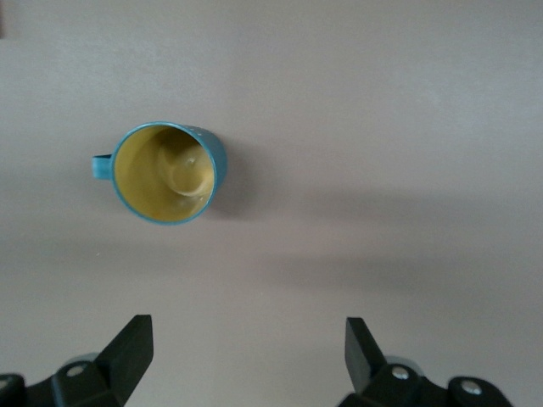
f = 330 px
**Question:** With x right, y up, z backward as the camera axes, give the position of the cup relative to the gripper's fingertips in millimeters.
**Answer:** (-105, 97, -186)

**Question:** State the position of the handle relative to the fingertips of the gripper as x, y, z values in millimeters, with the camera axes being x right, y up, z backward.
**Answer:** (-132, 96, -106)

